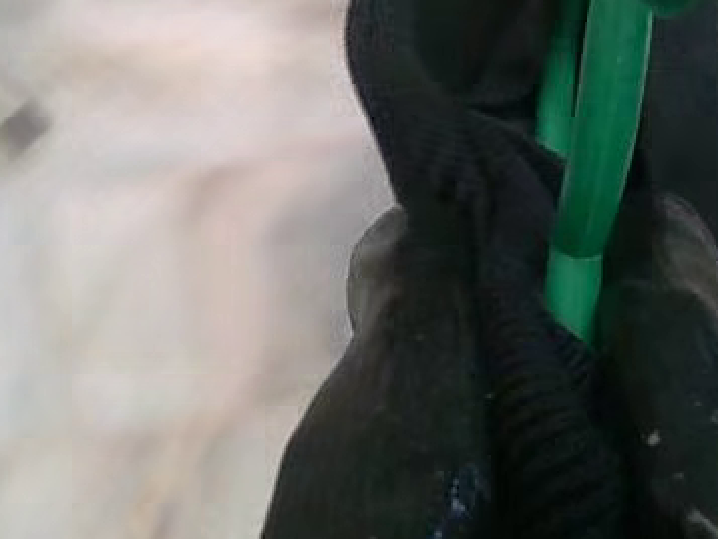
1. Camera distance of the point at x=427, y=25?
around 105 mm
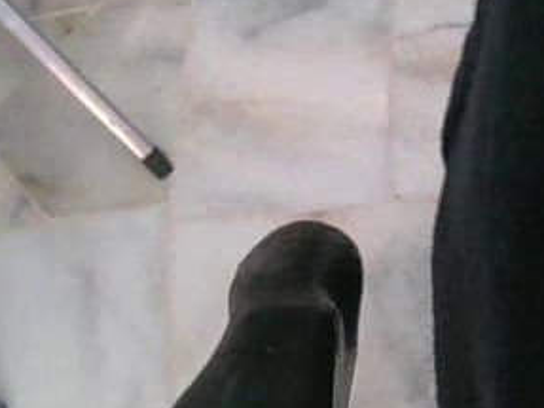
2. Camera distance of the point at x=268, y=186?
around 862 mm
